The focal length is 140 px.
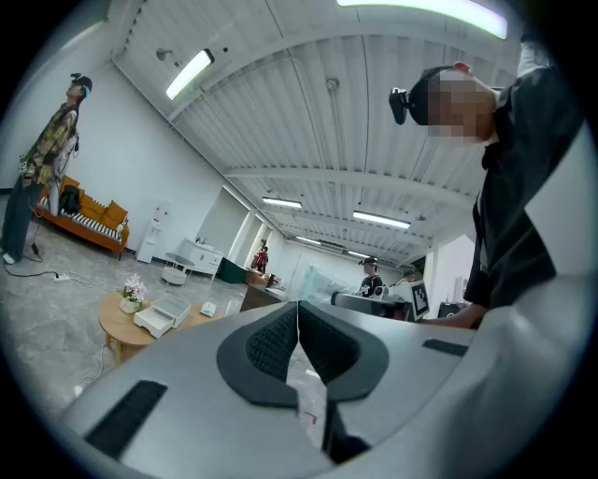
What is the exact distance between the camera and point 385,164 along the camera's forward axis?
1792 mm

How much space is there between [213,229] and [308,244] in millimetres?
3552

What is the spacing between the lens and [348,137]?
1.629 meters

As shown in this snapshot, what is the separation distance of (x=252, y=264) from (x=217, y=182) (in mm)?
3238

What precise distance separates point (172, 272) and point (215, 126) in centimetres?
282.8

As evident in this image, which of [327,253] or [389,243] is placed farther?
[327,253]

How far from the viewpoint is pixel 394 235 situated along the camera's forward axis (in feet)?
11.245

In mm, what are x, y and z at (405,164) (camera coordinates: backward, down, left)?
(-1615, -1018, -1567)

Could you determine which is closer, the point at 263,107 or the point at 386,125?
the point at 386,125

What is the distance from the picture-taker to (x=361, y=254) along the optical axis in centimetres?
518.6

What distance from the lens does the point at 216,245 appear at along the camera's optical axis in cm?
398.2

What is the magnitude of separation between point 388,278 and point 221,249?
6296 millimetres

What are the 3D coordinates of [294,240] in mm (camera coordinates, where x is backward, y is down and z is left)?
(-5831, 270, 123)

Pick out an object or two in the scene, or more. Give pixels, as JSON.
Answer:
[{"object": "open white box", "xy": [160, 316]}, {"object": "wooden table", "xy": [114, 324]}]

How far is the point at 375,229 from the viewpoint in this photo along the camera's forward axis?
3.643 m

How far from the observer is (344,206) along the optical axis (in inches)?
131.28

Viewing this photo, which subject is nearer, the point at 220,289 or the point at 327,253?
the point at 220,289

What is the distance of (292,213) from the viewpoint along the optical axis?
4.505 metres
